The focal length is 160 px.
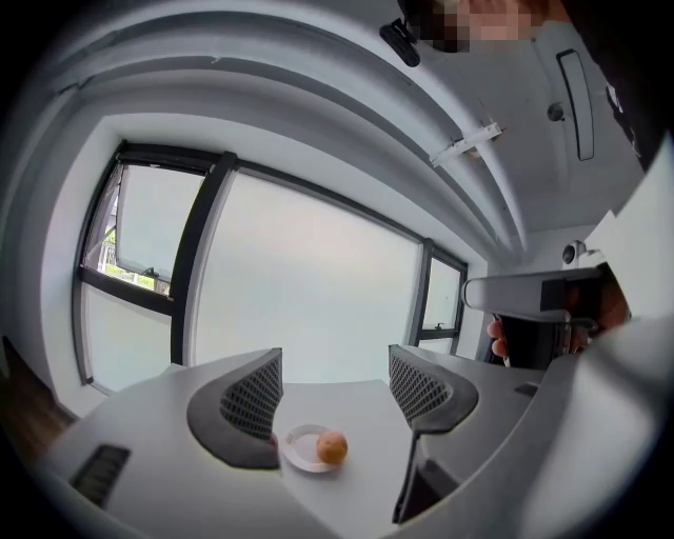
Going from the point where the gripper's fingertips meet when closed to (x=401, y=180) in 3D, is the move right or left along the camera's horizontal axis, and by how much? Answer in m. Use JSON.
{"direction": "right", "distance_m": 0.380}

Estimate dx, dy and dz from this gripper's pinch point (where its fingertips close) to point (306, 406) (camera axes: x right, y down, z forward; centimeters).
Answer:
(-11.4, 41.8, 33.2)

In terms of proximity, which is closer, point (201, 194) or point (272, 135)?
point (272, 135)

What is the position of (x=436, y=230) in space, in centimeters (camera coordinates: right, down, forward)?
(79.8, -32.6, 114.9)

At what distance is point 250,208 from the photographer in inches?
32.12

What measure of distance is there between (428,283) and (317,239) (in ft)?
3.466

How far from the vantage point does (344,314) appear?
1074 mm

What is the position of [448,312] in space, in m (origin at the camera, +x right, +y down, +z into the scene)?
(1.289, 0.493, 1.613)

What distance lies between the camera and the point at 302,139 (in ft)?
1.968

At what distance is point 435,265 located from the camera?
57.90 inches

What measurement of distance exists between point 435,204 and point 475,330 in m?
1.591

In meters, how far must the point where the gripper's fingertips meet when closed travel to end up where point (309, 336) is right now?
0.949

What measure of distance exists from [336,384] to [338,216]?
3.233 feet

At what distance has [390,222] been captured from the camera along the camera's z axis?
3.850ft

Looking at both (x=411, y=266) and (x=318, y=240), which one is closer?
(x=318, y=240)

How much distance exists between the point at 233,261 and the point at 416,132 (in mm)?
1177

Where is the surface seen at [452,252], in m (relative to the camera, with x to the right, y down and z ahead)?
(1.237, -0.195, 1.499)

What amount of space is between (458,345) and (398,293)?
51.60 inches

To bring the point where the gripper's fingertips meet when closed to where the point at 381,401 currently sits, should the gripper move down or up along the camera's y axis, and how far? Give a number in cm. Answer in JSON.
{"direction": "down", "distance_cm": 48.3}

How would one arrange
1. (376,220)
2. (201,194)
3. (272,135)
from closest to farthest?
(272,135) < (201,194) < (376,220)

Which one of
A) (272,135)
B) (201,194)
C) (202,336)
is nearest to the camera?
(272,135)

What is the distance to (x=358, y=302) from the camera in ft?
3.689

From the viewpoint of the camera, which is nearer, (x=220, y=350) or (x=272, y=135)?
(x=272, y=135)

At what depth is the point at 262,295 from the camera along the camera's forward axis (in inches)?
33.38

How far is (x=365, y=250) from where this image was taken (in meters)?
1.156

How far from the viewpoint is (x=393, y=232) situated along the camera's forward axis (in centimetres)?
126.7

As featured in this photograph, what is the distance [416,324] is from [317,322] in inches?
35.20
